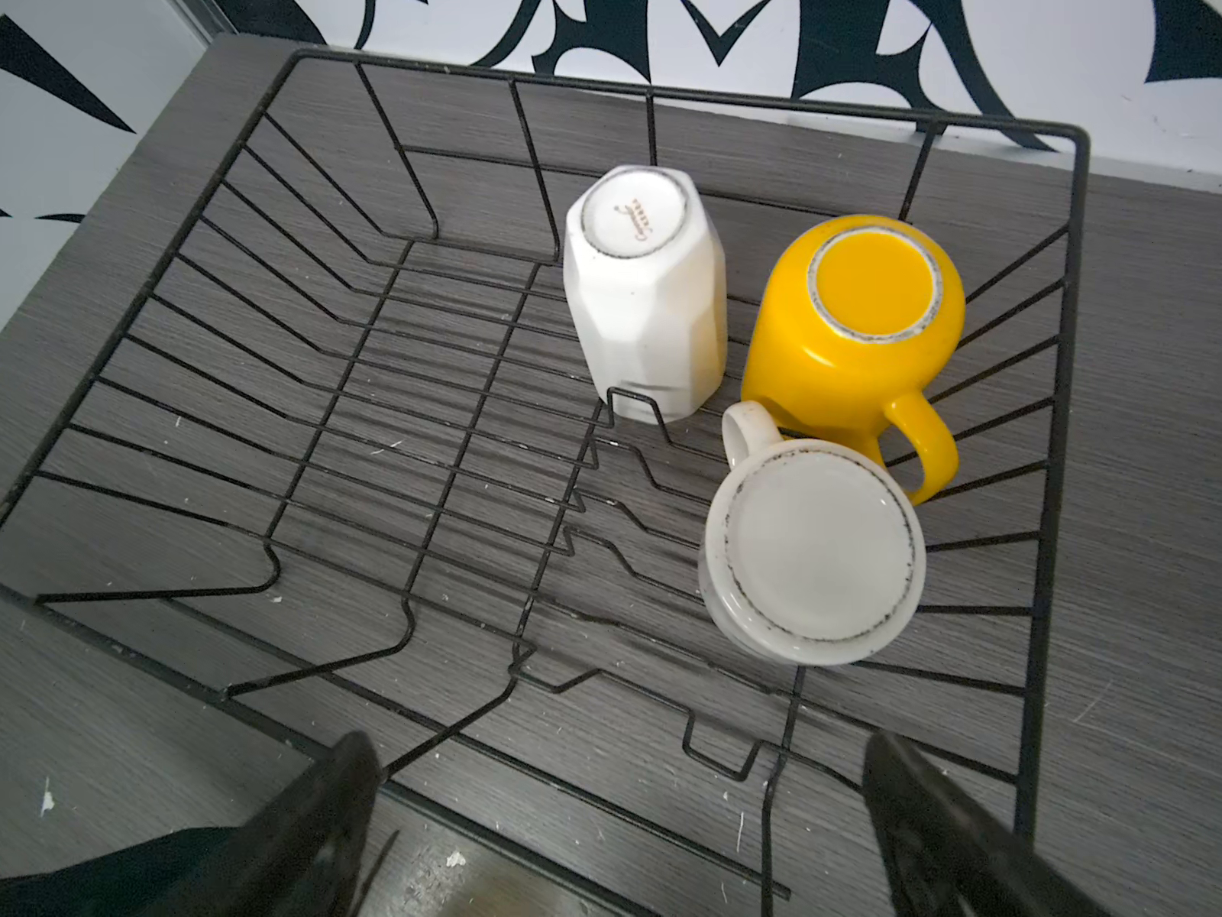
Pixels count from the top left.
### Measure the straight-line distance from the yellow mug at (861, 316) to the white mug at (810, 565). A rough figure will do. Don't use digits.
nine centimetres

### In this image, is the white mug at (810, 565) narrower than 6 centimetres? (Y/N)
N

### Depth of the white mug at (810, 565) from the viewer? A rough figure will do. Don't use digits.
nineteen centimetres

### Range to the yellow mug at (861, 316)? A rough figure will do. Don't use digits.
twenty centimetres

